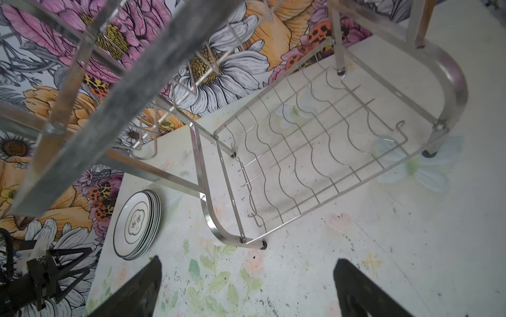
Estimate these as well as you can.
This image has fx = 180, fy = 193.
What distance lies between the rack seen at x=313, y=139 and the tips of the gripper in m?
=> 0.333 metres
